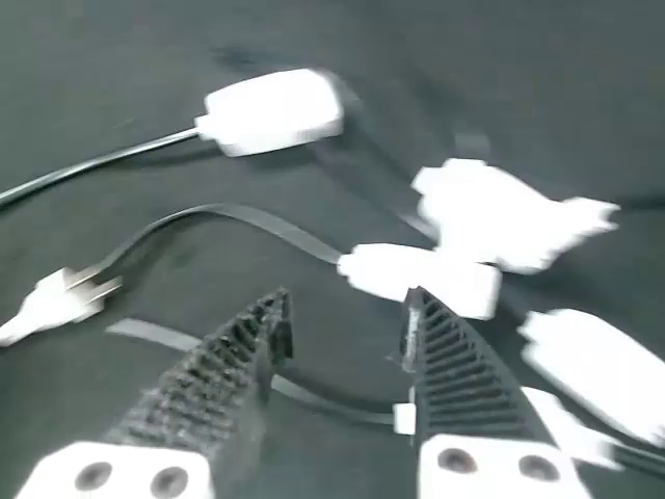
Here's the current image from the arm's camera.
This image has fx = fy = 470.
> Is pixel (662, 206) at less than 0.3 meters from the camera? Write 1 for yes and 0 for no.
1
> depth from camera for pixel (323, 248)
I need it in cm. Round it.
22
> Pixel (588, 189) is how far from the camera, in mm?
217
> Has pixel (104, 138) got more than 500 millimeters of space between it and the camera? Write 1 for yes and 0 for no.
0
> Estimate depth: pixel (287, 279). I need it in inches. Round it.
9
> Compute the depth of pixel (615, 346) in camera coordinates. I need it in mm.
182
